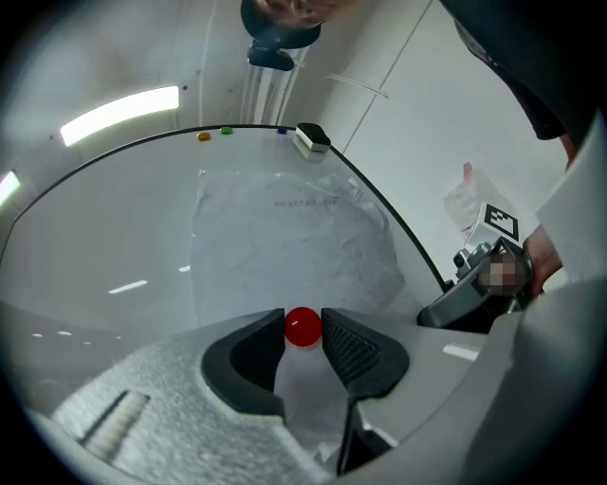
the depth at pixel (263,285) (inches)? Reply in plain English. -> As far as I can tell, pixel (263,285) is 5.3 inches from the camera.
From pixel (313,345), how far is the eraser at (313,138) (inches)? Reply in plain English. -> As the crow flies, pixel (313,345) to the eraser at (313,138) is 15.2 inches.
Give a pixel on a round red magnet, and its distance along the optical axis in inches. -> (303,326), 3.7 inches
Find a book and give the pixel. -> I can't answer that: there isn't a book in the photo.
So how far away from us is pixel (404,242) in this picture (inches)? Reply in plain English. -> Pixel (404,242) lies at roughly 9.6 inches from the camera.
